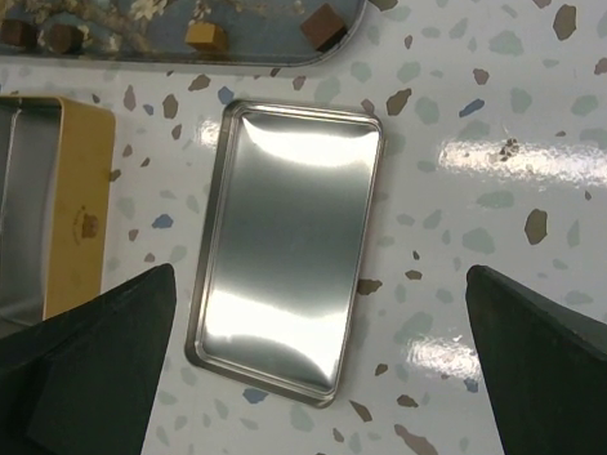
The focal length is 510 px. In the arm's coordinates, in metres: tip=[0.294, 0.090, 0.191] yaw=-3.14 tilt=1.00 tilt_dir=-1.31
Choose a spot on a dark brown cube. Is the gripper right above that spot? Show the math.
Dark brown cube: at (324, 29)
Spot straight below the gripper: (429, 265)
Error right in the picture ≈ -0.059 m
Error up in the picture ≈ 0.149 m
Picture right, in the arm's axes = (cos(yaw), sin(yaw)) = (cos(-3.14), sin(-3.14)) = (-1.000, -0.002)
Picture up, in the arm's axes = (-sin(yaw), cos(yaw)) = (0.002, -1.000)
Move = error right × picture right + error up × picture up = -0.059 × (-1.000, -0.002) + 0.149 × (0.002, -1.000) = (0.059, -0.149) m
Target = tip + move = (0.294, 0.090) + (0.059, -0.149) = (0.353, -0.059) m
Length of the move = √(0.059² + (-0.149)²) = 0.160 m
Lined up (within 0.02 m)? 0.160 ≥ 0.02, so no
